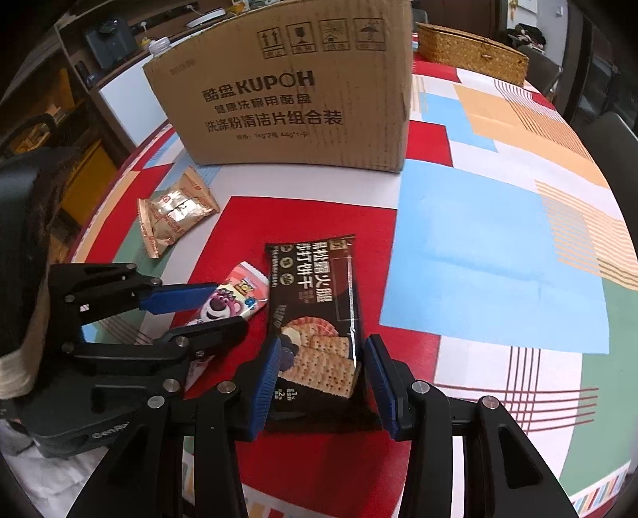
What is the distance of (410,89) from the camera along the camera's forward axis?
124 millimetres

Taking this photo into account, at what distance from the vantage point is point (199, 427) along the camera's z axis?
0.180ft

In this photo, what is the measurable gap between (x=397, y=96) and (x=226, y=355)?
0.682 feet

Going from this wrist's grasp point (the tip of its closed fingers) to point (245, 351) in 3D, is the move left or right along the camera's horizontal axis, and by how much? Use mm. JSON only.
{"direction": "left", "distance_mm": 52}

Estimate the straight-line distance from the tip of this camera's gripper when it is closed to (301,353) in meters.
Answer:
0.014

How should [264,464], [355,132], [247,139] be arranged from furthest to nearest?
[247,139]
[355,132]
[264,464]

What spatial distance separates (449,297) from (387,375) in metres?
0.088

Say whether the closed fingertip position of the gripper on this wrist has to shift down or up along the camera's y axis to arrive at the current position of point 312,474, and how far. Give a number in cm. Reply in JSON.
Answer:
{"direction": "down", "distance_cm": 8.0}

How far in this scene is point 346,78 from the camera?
12.3 centimetres

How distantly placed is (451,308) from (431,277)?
25 mm

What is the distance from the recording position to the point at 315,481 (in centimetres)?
10.6

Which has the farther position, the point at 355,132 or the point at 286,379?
the point at 355,132

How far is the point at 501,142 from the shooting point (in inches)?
8.05

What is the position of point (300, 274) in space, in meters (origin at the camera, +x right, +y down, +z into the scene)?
(-0.013, 0.000, 0.149)

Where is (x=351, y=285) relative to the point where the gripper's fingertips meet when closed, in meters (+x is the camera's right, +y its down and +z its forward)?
(0.015, -0.030, 0.012)

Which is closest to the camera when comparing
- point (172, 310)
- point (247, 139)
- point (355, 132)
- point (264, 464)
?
point (264, 464)

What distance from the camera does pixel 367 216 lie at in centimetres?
18.1

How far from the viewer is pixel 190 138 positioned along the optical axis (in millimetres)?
206

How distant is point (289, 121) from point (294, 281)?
13.0cm

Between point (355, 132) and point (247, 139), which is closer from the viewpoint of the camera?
point (355, 132)

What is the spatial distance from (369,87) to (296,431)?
0.219 metres

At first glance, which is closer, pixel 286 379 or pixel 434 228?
pixel 286 379

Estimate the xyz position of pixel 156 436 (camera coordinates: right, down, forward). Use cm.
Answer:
(-4.9, 4.8, 4.8)

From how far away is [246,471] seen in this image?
0.113 m

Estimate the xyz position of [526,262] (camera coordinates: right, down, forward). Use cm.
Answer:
(15.7, -1.0, 14.2)

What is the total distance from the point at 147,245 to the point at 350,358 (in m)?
0.199

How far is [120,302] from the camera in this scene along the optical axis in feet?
0.375
